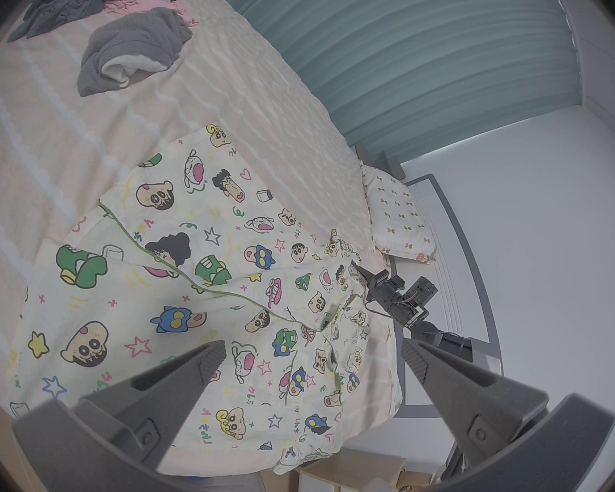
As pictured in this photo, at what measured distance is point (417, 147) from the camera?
52.74 inches

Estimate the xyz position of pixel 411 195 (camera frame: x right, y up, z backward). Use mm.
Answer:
(691, 341, -1132)

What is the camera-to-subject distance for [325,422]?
255 mm

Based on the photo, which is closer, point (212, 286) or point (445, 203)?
point (212, 286)

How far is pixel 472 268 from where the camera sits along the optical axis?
0.720 m

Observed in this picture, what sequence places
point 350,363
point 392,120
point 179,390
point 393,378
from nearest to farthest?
point 179,390 → point 350,363 → point 393,378 → point 392,120

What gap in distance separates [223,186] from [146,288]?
0.188 meters

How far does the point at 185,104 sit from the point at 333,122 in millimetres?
1323

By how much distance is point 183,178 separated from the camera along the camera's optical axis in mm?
222

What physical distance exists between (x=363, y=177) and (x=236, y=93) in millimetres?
905

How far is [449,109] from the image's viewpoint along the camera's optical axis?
1.011 metres

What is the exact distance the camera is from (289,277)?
1.089ft

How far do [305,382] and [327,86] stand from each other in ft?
5.142

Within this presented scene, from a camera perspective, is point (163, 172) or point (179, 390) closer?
point (179, 390)

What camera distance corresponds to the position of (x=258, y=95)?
0.448 metres

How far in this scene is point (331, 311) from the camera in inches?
15.68

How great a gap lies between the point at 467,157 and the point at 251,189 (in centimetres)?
157.9

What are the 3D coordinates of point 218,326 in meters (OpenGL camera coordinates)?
(-0.109, -0.098, -0.205)

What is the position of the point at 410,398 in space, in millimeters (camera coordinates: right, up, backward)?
(440, -652, -596)

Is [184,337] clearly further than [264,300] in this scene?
No

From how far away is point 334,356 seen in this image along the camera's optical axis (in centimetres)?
33.8

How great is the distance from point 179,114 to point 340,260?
457 mm

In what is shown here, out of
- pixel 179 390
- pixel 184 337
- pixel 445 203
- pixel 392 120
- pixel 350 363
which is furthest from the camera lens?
pixel 392 120
